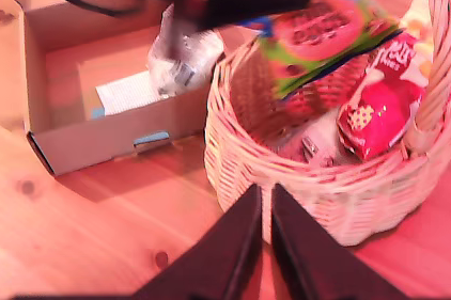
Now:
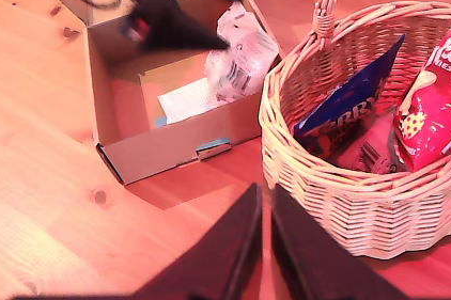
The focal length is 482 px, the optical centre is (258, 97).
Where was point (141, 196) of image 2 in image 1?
[72, 188]
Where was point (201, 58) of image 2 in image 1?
[143, 51]
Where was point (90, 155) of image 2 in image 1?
[19, 144]
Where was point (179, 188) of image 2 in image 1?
[114, 181]
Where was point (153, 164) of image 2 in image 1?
[88, 155]
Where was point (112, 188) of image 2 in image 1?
[41, 179]
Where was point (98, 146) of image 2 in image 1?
[29, 135]
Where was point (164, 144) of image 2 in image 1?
[101, 135]
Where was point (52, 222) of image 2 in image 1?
out of view
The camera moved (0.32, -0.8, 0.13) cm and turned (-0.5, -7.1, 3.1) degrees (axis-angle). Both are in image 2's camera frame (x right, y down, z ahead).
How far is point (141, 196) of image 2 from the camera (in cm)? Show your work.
Same point in image 1: (72, 188)
Lens distortion: small
Corrected for the turn = (72, 188) rotated by (0.5, 7.1, -3.1) degrees = (143, 188)
Parallax in y = 188 − 196 = -8 px, too small to triangulate
Depth ≈ 47.2 cm
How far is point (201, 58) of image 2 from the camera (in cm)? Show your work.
Same point in image 1: (143, 51)
Lens distortion: small
Corrected for the turn = (143, 51) rotated by (0.5, 7.1, -3.1) degrees = (202, 52)
Parallax in y = 52 − 58 = -6 px, too small to triangulate
Depth ≈ 60.1 cm
